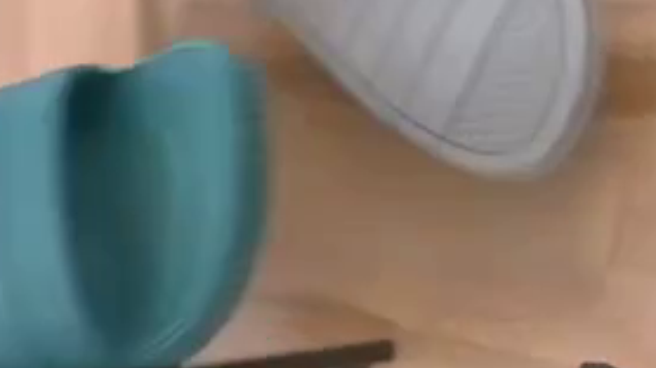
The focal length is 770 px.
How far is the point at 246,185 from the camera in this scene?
23.7cm

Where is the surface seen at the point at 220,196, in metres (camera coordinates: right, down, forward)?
(-0.032, 0.004, 0.238)

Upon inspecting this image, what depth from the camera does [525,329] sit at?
13.56 inches

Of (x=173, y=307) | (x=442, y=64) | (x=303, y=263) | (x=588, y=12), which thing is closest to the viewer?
(x=173, y=307)

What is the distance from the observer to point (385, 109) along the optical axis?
0.329 metres

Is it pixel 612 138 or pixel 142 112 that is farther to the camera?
pixel 612 138

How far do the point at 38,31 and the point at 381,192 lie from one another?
177 mm

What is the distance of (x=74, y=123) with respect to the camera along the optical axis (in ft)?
0.833

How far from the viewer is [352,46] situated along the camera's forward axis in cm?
35.4

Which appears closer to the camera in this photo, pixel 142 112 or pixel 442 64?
pixel 142 112

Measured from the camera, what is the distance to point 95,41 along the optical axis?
13.24 inches

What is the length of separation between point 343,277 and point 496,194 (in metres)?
0.101

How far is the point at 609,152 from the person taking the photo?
33.0 centimetres

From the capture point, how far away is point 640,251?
0.315 meters

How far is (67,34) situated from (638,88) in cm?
24.7

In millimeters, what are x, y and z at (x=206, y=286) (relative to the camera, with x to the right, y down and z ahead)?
(-37, 32, 243)

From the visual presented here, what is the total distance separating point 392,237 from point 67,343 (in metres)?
0.192

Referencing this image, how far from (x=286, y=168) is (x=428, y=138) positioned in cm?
16.0

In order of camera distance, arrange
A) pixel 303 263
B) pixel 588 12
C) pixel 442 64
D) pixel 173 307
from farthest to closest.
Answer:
1. pixel 303 263
2. pixel 442 64
3. pixel 588 12
4. pixel 173 307

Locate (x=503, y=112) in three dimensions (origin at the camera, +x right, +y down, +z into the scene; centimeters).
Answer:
(6.7, -2.7, 28.9)

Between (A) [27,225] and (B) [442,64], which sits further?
(B) [442,64]

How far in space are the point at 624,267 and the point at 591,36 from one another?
105mm

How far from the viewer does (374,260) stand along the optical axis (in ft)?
1.331
